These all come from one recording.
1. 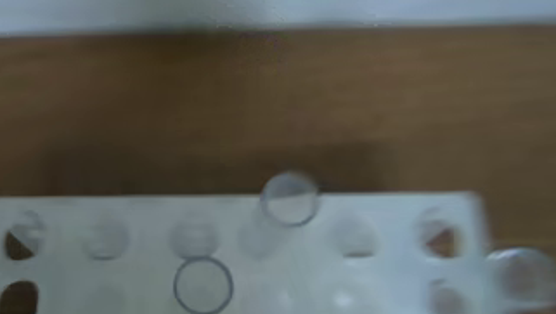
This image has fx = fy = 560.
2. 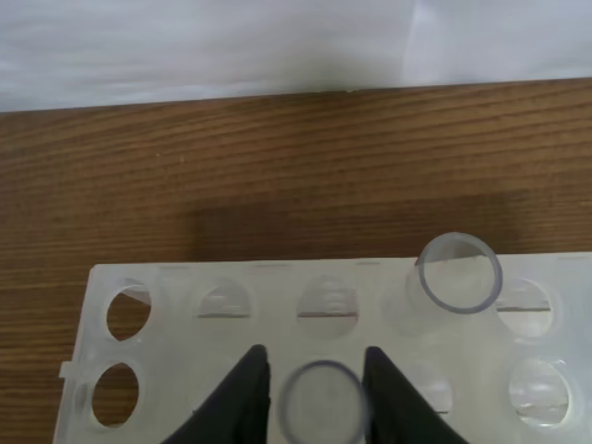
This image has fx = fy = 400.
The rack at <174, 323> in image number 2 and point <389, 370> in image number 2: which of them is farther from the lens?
the rack at <174, 323> in image number 2
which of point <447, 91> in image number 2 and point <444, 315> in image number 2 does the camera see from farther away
point <447, 91> in image number 2
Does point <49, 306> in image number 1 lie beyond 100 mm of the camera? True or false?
true
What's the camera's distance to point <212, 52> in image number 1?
about 341 mm
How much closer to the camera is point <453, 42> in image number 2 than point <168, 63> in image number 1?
108 mm
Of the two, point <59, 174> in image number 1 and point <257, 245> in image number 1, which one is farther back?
point <59, 174> in image number 1
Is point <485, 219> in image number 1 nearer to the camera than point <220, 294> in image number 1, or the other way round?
point <220, 294> in image number 1
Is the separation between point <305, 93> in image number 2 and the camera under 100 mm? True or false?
false
